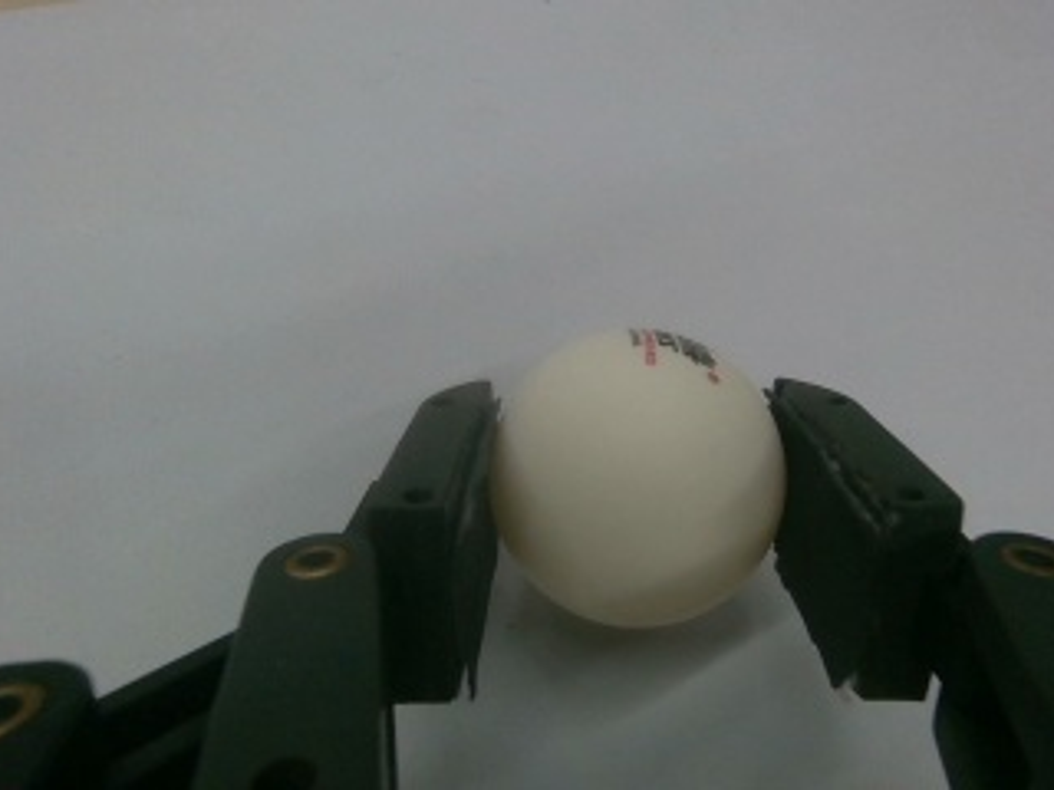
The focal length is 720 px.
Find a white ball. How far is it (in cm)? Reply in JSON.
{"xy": [637, 469], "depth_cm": 7.2}
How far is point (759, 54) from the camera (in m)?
0.20
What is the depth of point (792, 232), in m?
0.16
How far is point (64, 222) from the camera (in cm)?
14.1
